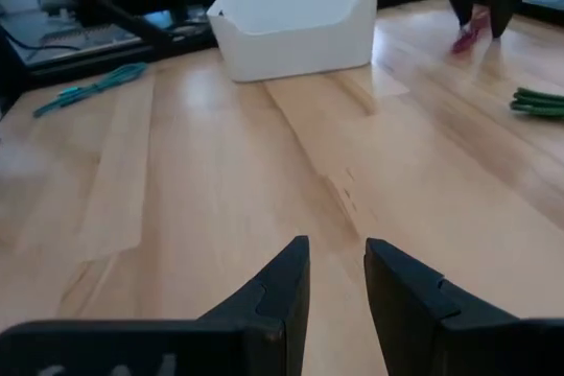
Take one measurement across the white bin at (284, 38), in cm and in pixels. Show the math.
True size ≈ 17.7 cm
Edge pixels: (217, 40), (372, 40)
Apparent size = 372 − 217 = 155 px
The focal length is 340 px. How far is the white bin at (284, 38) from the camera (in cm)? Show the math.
Depth = focal length × true size / apparent size = 340 × 17.7 / 155 = 38.8 cm
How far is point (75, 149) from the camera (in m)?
0.346
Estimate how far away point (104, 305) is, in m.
0.197
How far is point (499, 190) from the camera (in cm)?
22.9
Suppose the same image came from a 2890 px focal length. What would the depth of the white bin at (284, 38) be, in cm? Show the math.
Depth = focal length × true size / apparent size = 2890 × 17.7 / 155 = 330.0 cm
